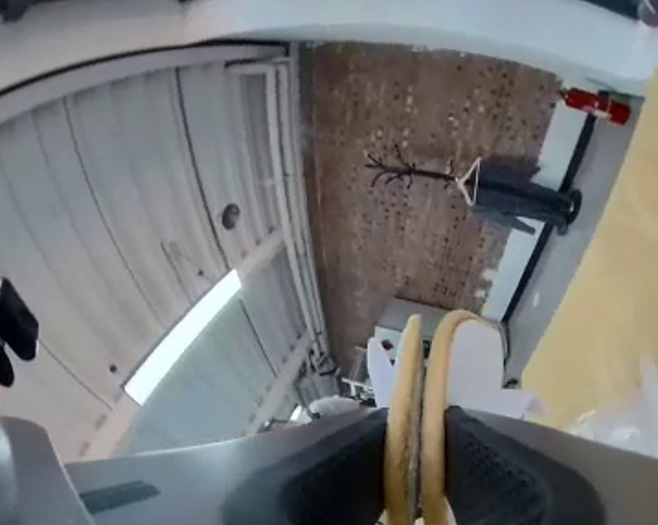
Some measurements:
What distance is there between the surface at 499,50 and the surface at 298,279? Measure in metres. Estimated: 2.83m.
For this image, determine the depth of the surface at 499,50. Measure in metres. The surface at 499,50 sits about 1.06m away.
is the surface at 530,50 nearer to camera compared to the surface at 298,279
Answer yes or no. yes
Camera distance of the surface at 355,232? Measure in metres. Estimated at 3.05m.
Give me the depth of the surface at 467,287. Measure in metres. The camera is 2.77m from the surface at 467,287.
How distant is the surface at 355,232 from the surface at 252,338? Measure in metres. About 1.73m.
